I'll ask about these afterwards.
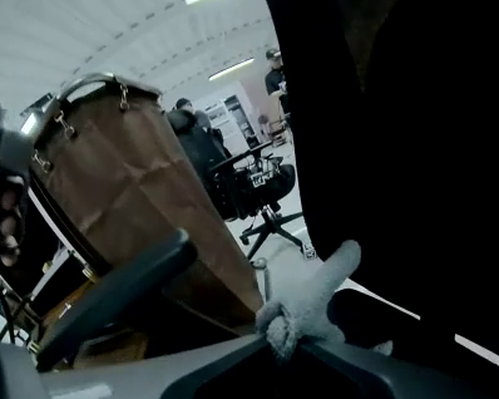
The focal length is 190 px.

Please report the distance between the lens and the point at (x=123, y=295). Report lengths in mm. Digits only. 155
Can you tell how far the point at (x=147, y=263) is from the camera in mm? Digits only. 166
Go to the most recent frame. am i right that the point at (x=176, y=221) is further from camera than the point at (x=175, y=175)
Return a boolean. false
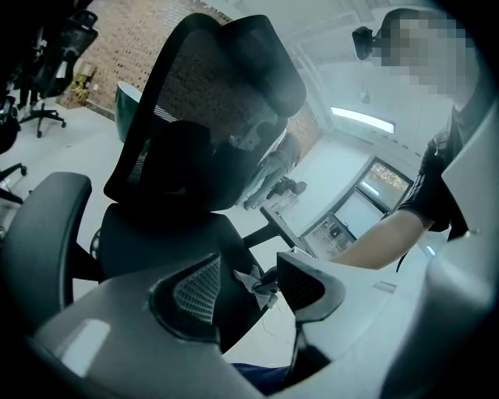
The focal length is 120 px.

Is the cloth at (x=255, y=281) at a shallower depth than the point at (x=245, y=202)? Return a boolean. true
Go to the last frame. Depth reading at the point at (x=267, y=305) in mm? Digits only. 307
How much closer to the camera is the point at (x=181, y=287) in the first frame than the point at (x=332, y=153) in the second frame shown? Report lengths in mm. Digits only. 1769
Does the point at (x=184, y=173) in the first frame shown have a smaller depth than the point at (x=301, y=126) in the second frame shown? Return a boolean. true
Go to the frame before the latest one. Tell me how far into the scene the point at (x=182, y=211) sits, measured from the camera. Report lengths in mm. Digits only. 538
